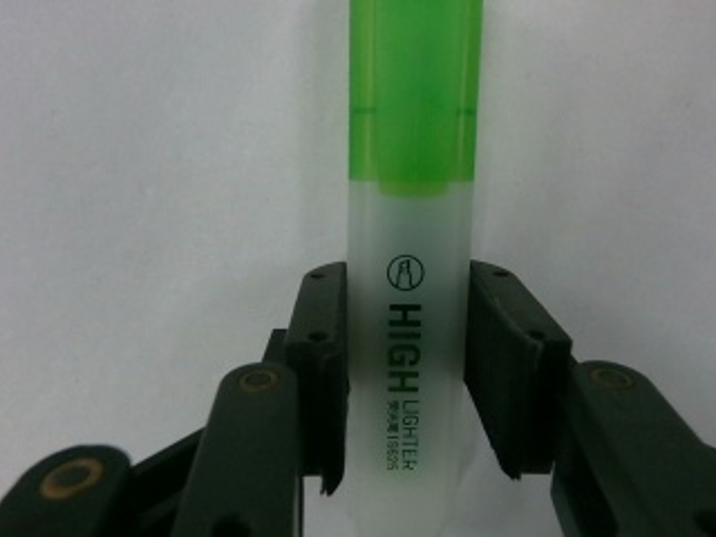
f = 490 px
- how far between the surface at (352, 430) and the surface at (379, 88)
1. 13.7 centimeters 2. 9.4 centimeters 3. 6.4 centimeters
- 3. 6.4 centimeters
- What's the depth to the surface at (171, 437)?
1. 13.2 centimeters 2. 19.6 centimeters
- 1. 13.2 centimeters
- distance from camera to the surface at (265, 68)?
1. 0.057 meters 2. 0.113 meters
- 2. 0.113 meters
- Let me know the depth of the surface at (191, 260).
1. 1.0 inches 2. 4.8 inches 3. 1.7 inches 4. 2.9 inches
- 2. 4.8 inches
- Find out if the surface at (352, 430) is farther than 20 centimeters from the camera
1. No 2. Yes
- 1. No
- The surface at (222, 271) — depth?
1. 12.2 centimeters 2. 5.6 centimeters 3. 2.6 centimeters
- 1. 12.2 centimeters
